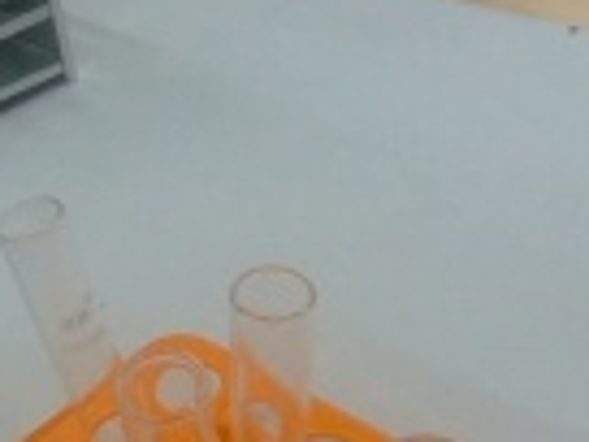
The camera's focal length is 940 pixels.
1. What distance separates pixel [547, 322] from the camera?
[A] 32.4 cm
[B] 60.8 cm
[A] 32.4 cm
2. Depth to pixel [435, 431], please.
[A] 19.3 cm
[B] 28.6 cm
[B] 28.6 cm
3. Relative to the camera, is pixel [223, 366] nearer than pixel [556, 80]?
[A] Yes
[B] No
[A] Yes
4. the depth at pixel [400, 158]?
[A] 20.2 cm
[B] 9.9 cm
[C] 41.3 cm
[C] 41.3 cm
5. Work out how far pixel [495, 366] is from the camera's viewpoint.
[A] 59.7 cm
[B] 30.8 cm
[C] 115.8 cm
[B] 30.8 cm
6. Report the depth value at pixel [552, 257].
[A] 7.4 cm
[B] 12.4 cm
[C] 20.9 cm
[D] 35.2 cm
[D] 35.2 cm
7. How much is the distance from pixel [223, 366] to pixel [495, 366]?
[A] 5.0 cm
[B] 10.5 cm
[B] 10.5 cm
